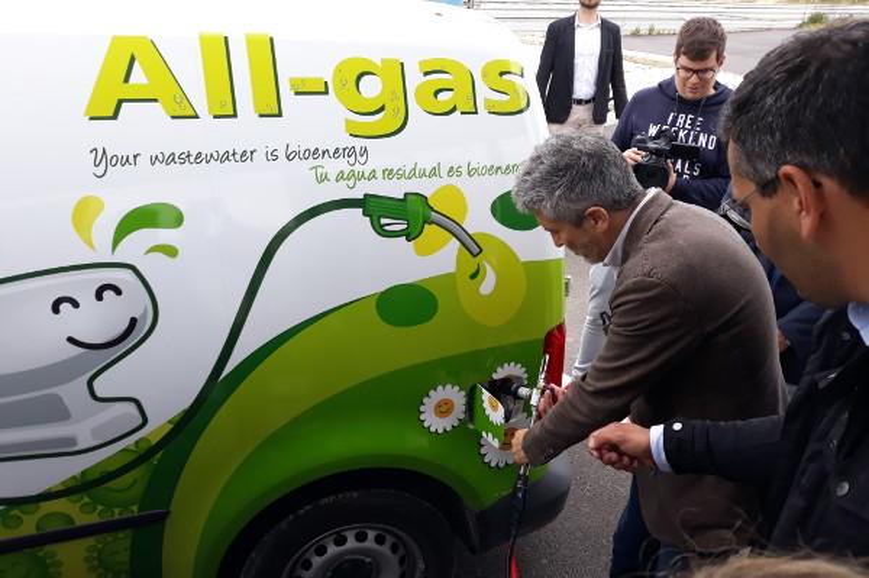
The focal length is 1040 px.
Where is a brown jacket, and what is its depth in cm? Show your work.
Pixel: (679, 364)
Endpoints: (671, 543), (688, 207)
Size in the image = sqrt((688 - 671)^2 + (543 - 207)^2) = 336 px
Real size: about 65.0 cm
Distance from the camera = focal length * real size / size in the image = 1040 * 65.0 / 336 = 201.2 cm
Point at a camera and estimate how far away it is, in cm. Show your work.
Pixel: (659, 157)
Endpoints: (635, 176), (684, 142)
Size in the image = sqrt((684 - 635)^2 + (176 - 142)^2) = 60 px
Real size: about 18.6 cm
Distance from the camera = focal length * real size / size in the image = 1040 * 18.6 / 60 = 322.4 cm
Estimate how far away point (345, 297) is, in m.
2.128
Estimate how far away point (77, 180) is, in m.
1.949
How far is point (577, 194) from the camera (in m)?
2.058
